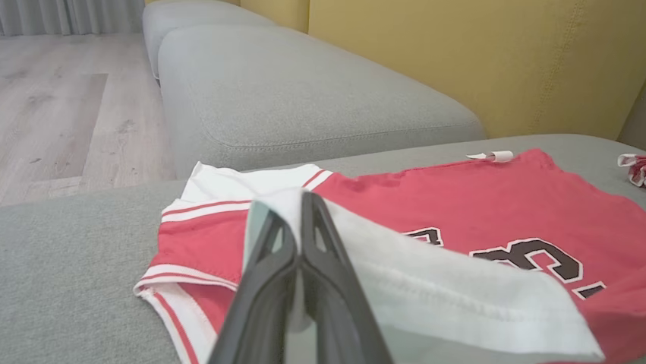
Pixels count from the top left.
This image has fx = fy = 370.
Operator: How far is pixel <314, 21> from where the picture was taken? A rough figure will do. Tell me briefly.
Robot: 1.48 meters.
Operator: How far is pixel <195, 19> from where the picture was taken? A rough figure will do. Tell me briefly.
Robot: 1.46 meters.
Operator: How far is pixel <107, 286> from where the picture was taken? A rough figure will do. Tell me briefly.
Robot: 0.23 meters.
Operator: How far is pixel <159, 284> from where the picture was taken? A rough figure will do. Tell me briefly.
Robot: 0.22 meters.
Operator: How far is pixel <545, 332> from where the picture was taken? A rough figure will do. Tell me briefly.
Robot: 0.12 meters.
Operator: How far is pixel <231, 334> from where the picture was taken? A rough figure will do. Tell me briefly.
Robot: 0.06 meters.
Operator: Would you say pixel <29, 160> sits under 0.7 meters away from the camera? (yes/no)
Robot: No.
Operator: Next, the distance between pixel <29, 160> and pixel <231, 334>. A rough figure will do. Tell me briefly.
Robot: Looks like 1.35 meters.
